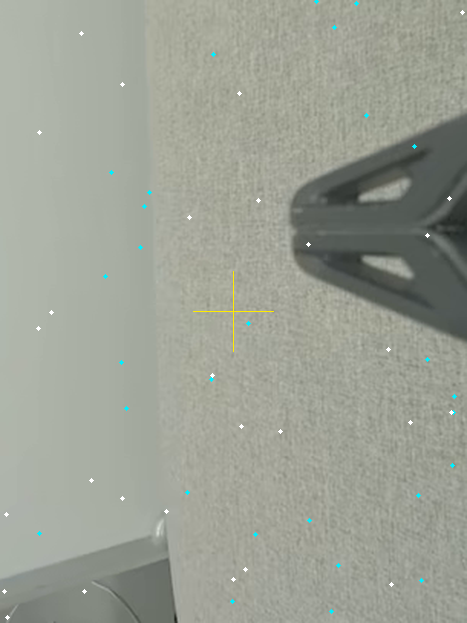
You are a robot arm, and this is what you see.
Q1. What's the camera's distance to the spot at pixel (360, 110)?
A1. Roughly 29.0 centimetres.

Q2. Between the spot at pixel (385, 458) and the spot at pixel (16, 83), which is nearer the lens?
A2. The spot at pixel (385, 458).

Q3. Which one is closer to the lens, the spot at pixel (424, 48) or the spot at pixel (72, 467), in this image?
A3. The spot at pixel (424, 48).

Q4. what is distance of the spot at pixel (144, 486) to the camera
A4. Roughly 77.7 centimetres.

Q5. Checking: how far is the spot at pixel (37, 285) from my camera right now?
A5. Roughly 68.6 centimetres.

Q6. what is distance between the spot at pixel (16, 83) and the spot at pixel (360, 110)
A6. Roughly 45.3 centimetres.

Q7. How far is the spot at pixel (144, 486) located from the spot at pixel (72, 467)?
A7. Roughly 8.4 centimetres.

